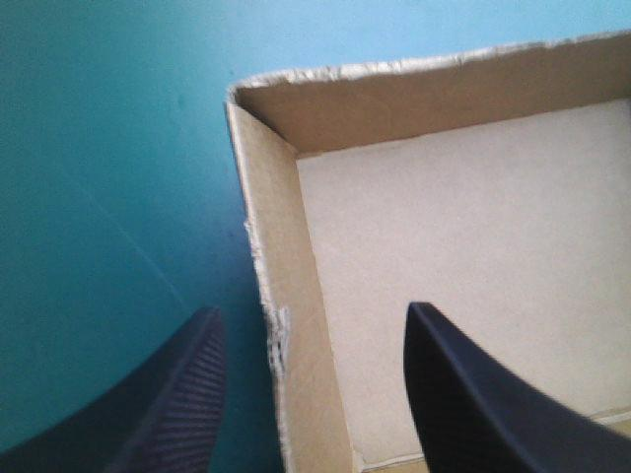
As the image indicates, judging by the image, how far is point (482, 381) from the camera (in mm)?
81

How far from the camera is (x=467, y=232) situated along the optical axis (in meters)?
0.281

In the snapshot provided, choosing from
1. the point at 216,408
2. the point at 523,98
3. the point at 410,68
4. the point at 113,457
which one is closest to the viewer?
the point at 113,457

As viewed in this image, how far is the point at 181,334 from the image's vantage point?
10.1cm

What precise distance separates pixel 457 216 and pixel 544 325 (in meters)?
0.078

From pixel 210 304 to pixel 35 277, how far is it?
99 mm

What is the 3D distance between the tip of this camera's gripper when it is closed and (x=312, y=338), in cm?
11.2

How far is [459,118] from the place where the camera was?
0.871 ft

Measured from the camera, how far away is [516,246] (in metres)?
0.281

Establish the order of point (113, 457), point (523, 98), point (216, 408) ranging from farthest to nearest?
1. point (523, 98)
2. point (216, 408)
3. point (113, 457)

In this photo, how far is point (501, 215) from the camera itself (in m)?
0.282

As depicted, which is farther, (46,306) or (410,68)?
(46,306)

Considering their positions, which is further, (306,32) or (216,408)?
(306,32)

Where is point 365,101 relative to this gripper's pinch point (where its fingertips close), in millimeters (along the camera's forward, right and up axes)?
(91, 21, 79)

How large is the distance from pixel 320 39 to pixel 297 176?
0.083 metres

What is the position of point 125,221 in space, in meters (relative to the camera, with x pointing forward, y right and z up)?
(0.279, -0.106, -0.005)

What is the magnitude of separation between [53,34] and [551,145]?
0.970 feet

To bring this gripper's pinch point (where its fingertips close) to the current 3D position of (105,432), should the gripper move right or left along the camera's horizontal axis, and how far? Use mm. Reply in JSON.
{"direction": "left", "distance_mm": 30}

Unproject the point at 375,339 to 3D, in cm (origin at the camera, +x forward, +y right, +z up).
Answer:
(27.6, 3.6, -7.2)

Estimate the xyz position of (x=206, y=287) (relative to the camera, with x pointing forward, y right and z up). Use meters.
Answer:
(0.278, -0.060, -0.043)

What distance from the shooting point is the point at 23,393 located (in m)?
0.271

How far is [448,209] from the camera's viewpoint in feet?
0.926

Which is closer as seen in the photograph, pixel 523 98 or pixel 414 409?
pixel 414 409

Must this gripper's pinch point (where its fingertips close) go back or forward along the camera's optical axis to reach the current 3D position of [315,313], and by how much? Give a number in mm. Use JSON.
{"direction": "forward", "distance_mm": 125}

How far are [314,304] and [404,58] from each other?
0.502 feet

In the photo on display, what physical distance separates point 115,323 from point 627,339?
0.287 m

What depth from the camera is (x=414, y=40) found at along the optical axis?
11.39 inches
